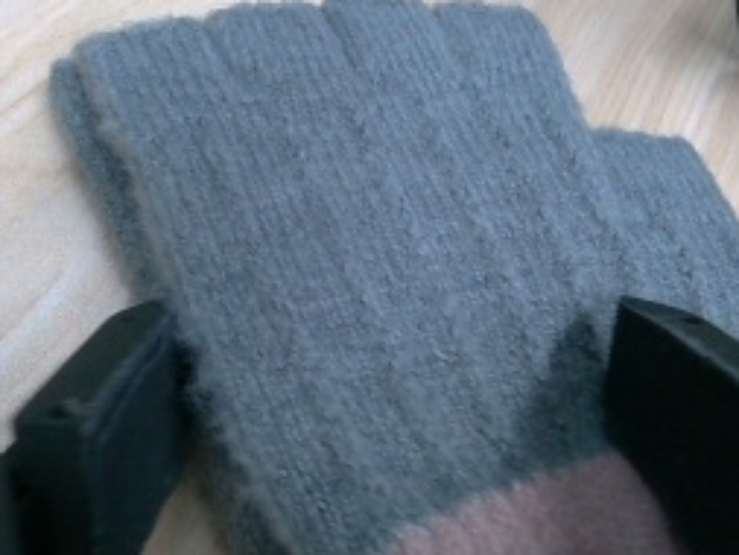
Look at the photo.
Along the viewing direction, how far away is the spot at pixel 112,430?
Approx. 0.064 metres
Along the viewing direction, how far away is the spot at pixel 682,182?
Approx. 0.125 metres
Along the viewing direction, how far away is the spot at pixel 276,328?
Approx. 0.089 metres
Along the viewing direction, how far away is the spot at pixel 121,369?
Approx. 0.070 metres
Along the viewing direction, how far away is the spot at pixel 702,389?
Approx. 0.078 metres
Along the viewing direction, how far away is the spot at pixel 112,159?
Approx. 0.112 metres
